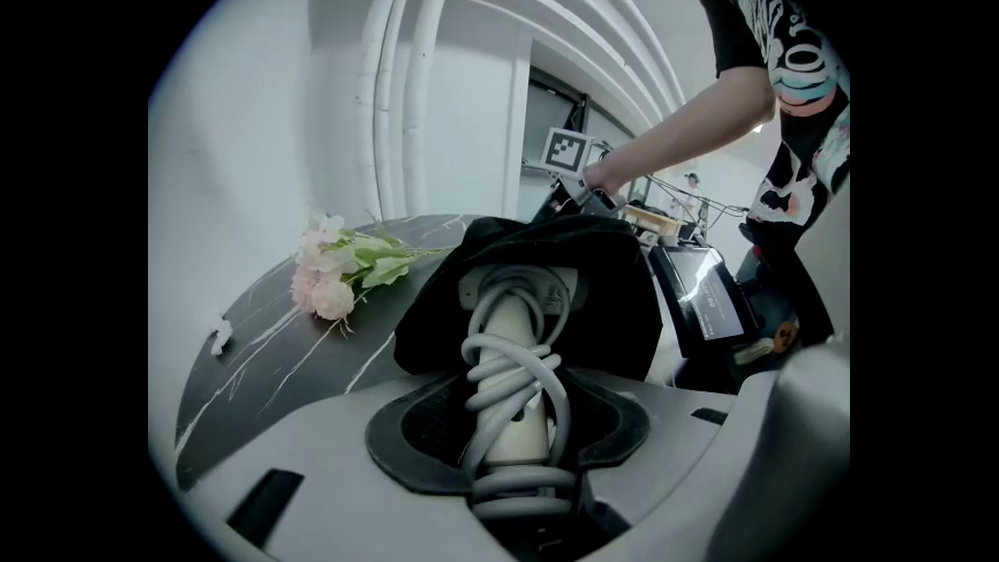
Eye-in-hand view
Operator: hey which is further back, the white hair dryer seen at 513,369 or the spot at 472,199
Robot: the spot at 472,199
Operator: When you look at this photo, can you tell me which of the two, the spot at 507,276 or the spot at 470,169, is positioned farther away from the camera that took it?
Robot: the spot at 470,169
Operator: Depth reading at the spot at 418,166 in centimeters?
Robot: roughly 57.3cm
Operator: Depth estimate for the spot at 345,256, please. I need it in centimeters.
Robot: roughly 15.6cm
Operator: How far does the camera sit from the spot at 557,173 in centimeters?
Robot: roughly 24.0cm
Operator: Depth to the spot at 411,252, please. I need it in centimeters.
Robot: roughly 23.7cm
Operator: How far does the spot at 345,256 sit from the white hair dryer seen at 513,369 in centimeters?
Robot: roughly 20.3cm
